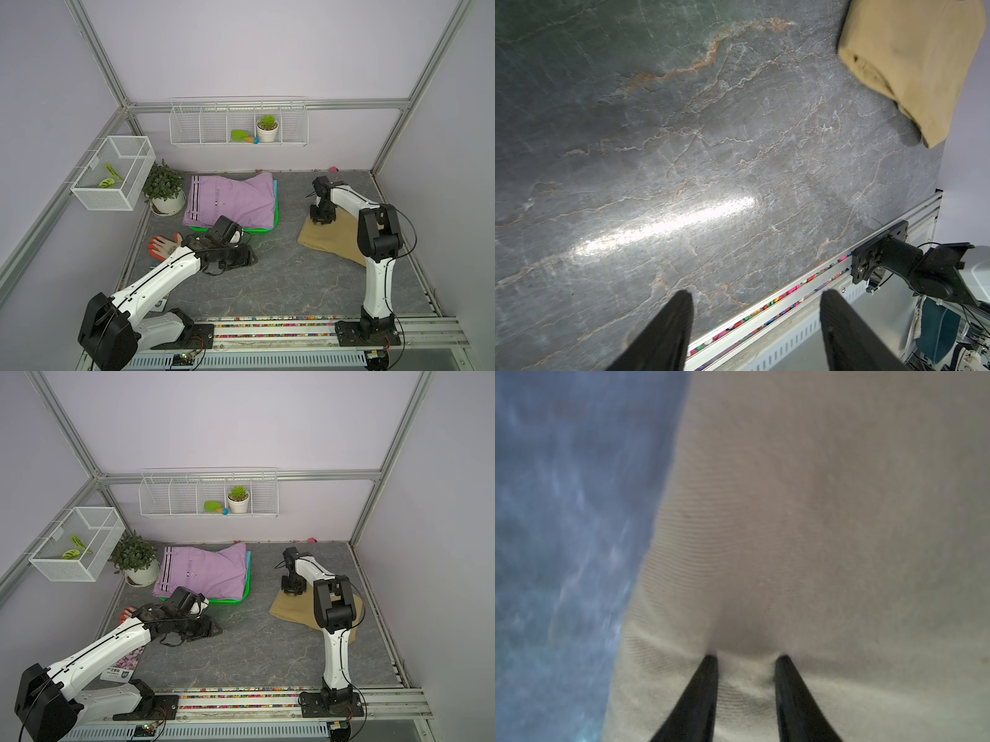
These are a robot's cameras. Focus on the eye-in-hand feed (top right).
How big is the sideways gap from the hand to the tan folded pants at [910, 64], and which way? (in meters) 0.235 right
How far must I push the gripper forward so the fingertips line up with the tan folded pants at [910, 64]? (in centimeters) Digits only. 28.6
